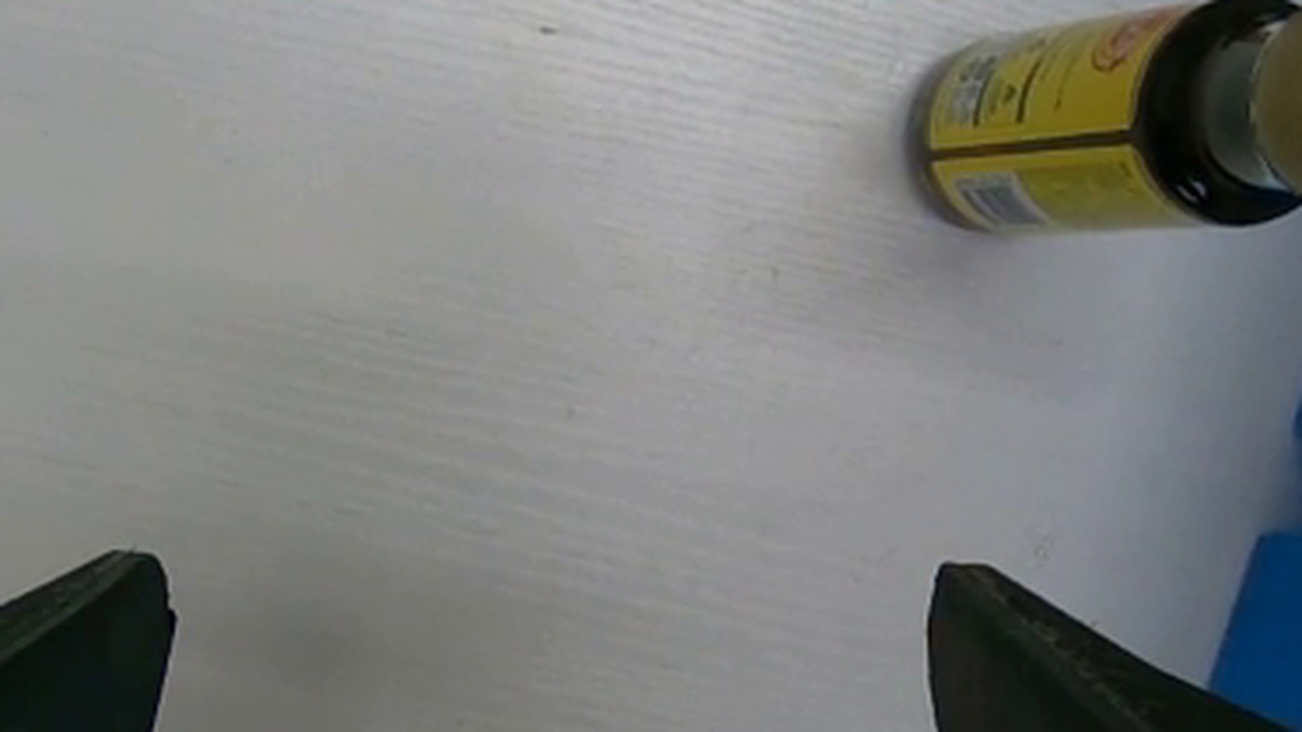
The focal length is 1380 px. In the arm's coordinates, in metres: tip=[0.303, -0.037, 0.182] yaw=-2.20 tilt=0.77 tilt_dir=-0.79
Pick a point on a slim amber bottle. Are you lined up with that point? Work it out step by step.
Slim amber bottle: at (1233, 110)
Where the gripper would land if it went straight down: (465, 413)
Gap right in the picture ≈ 0.108 m
Gap up in the picture ≈ 0.057 m
Picture right, in the arm's axes = (cos(yaw), sin(yaw)) = (cos(-2.20), sin(-2.20)) = (-0.589, -0.808)
Picture up, in the arm's axes = (-sin(yaw), cos(yaw)) = (0.808, -0.589)
Move = gap right · picture right + gap up · picture up = 0.108 · (-0.589, -0.808) + 0.057 · (0.808, -0.589) = (-0.018, -0.121) m
Target = tip + move = (0.303, -0.037) + (-0.018, -0.121) = (0.285, -0.158) m
Distance to move = √((-0.018)² + (-0.121)²) = 0.122 m
Lined up (within 0.02 m)? 0.122 ≥ 0.02, so no
